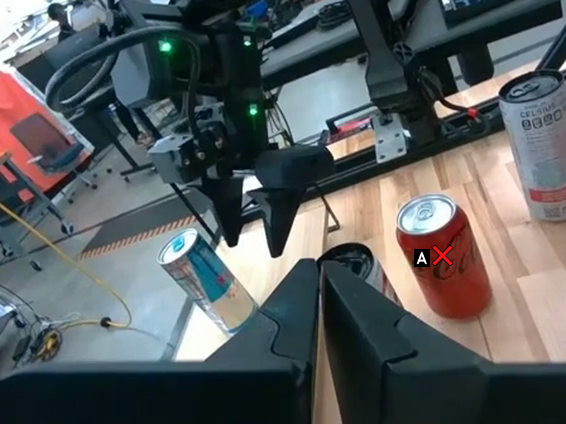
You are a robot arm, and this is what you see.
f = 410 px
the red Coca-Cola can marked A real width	0.060m
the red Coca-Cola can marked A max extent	0.131m
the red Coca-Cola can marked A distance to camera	0.361m
